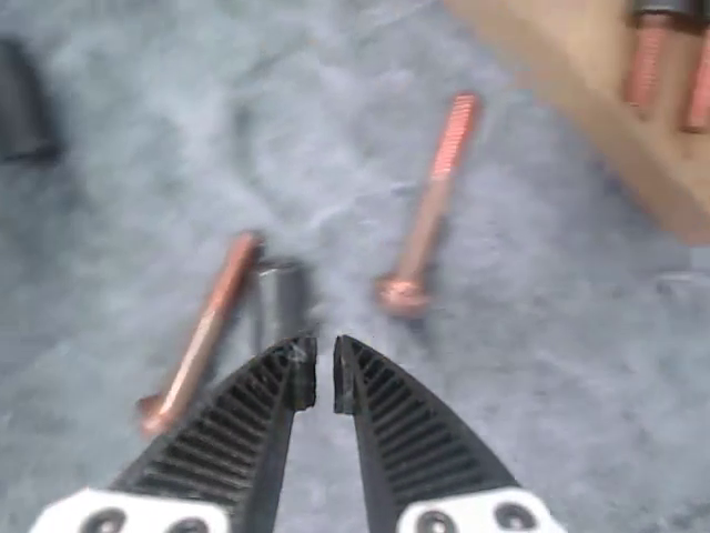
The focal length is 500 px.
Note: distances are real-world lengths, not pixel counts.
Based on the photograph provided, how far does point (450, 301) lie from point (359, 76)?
0.081 meters

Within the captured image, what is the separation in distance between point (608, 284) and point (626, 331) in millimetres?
18

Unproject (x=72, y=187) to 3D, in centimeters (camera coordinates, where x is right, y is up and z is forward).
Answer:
(-9.4, 2.6, 16.2)

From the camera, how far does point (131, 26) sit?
15.8 centimetres

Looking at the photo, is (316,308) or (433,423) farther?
(316,308)

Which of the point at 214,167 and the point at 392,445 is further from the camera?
the point at 214,167

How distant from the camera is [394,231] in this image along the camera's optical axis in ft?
0.554

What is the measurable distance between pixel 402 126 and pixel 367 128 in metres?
0.011

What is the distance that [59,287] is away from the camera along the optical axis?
0.540 ft

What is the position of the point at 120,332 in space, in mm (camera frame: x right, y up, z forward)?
(-82, -22, 168)

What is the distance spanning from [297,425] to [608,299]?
0.387ft

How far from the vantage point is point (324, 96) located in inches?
6.40

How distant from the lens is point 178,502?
0.072 metres

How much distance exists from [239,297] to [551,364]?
0.112 metres

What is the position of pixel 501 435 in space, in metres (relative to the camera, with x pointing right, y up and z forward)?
(0.049, -0.061, 0.181)

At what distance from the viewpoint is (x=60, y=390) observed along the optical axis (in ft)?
0.556

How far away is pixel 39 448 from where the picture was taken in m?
0.172

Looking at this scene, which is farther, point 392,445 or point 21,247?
point 21,247

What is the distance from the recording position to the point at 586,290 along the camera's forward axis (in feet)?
0.575

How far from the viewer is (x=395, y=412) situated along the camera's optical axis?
0.102 meters

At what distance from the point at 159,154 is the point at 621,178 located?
15.4 cm
